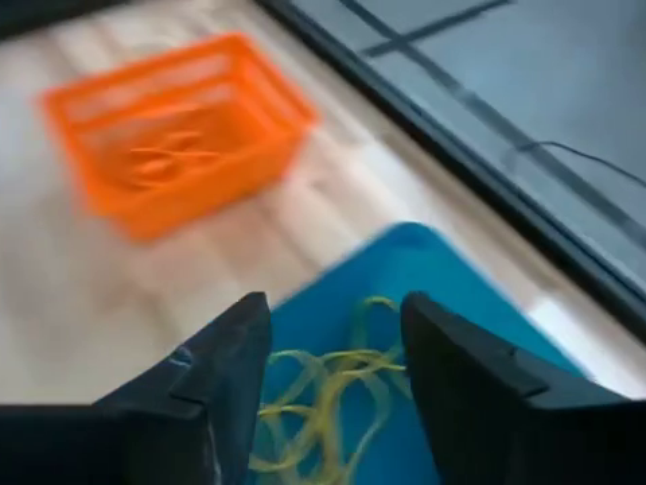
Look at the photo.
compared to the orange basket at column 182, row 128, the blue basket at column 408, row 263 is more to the right in this shot.
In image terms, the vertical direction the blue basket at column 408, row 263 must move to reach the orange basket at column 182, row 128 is up.
